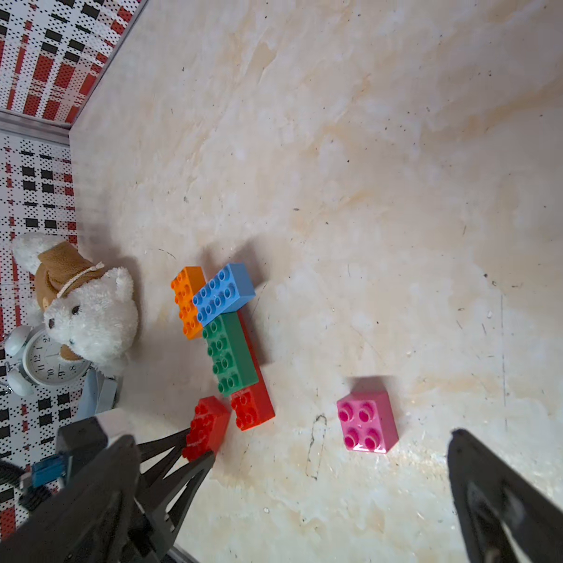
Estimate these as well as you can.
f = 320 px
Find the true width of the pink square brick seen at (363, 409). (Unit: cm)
3.6 centimeters

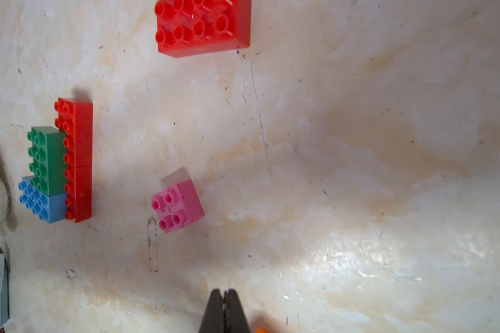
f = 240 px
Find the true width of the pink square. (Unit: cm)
3.7 centimeters

